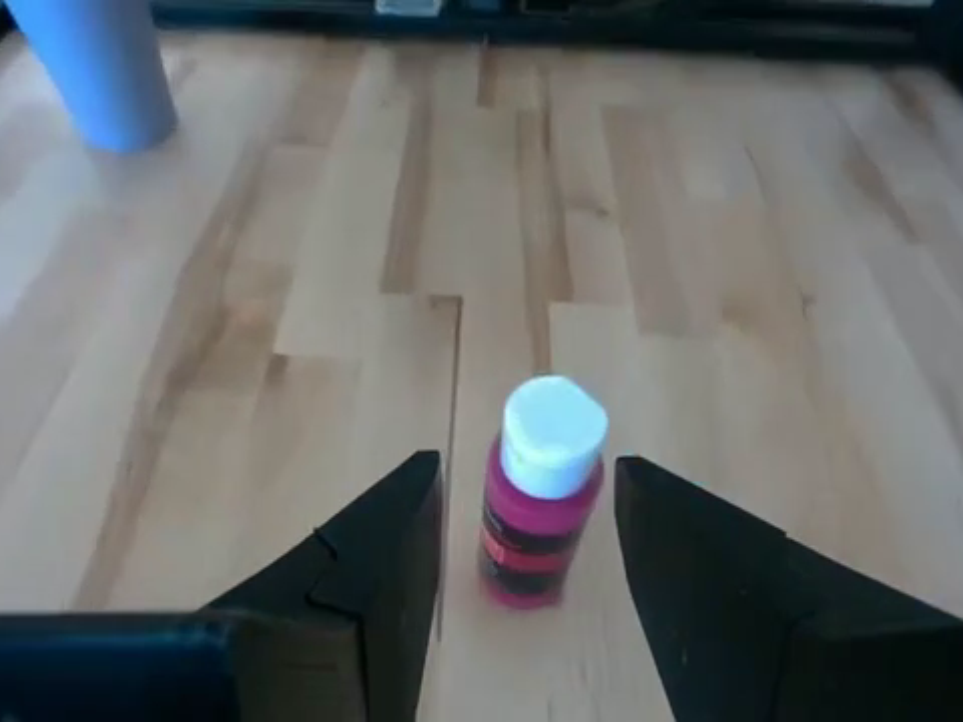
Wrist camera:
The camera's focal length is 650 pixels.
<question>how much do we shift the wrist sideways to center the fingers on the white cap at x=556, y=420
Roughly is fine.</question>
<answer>Right: 1 centimetre.</answer>
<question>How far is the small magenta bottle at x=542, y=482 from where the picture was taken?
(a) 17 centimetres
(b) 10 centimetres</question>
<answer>(a)</answer>
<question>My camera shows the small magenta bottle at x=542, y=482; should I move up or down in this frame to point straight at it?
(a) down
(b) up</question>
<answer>(a)</answer>
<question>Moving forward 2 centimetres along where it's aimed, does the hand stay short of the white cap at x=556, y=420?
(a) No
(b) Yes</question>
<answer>(b)</answer>
